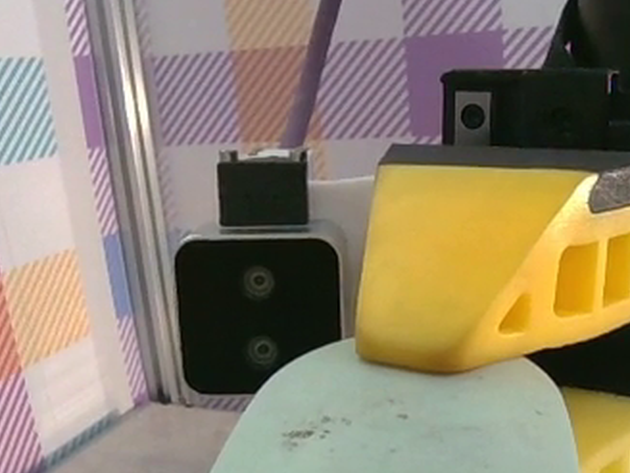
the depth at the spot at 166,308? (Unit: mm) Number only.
825

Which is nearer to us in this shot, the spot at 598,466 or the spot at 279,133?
spot at 598,466

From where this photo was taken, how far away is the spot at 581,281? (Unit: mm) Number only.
104

